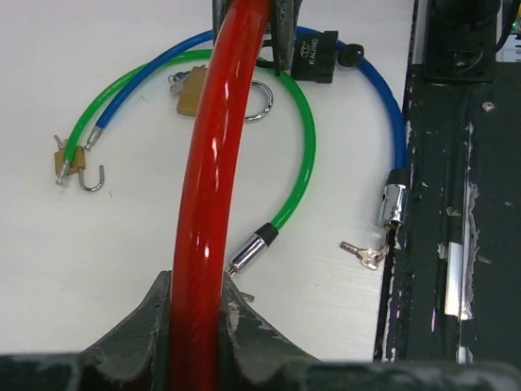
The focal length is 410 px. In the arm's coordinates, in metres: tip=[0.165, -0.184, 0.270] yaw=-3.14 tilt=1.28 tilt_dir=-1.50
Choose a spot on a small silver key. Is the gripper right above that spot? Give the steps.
Small silver key: pixel (370, 255)
Where the gripper would land: (261, 348)
Offset right in the picture ≈ 0.111 m
Offset up in the picture ≈ 0.085 m
Picture right, in the arm's axes = (cos(yaw), sin(yaw)) = (cos(-3.14), sin(-3.14)) = (-1.000, -0.002)
Picture up, in the arm's axes = (-sin(yaw), cos(yaw)) = (0.002, -1.000)
Move = offset right · picture right + offset up · picture up = 0.111 · (-1.000, -0.002) + 0.085 · (0.002, -1.000) = (-0.111, -0.085) m
Goal = tip + move = (0.165, -0.184) + (-0.111, -0.085) = (0.054, -0.269) m
Distance to move = √((-0.111)² + (-0.085)²) = 0.140 m
Lined up (within 0.02 m)? 0.140 ≥ 0.02, so no
